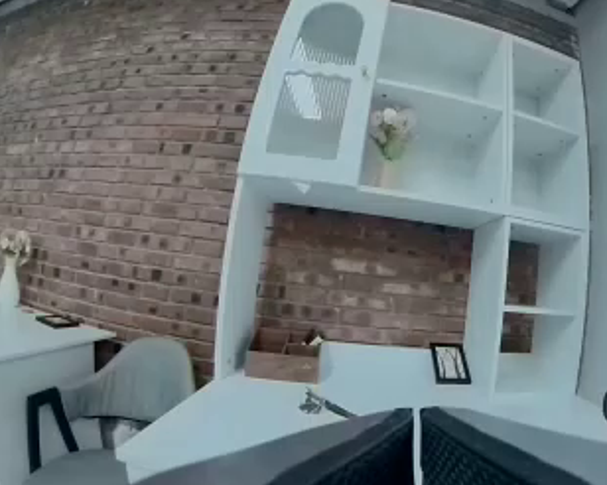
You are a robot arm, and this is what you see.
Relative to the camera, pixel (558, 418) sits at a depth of 0.456 m.
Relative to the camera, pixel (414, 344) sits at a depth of 0.949 m.
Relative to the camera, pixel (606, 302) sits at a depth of 0.704 m.
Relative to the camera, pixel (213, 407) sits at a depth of 0.591 m.
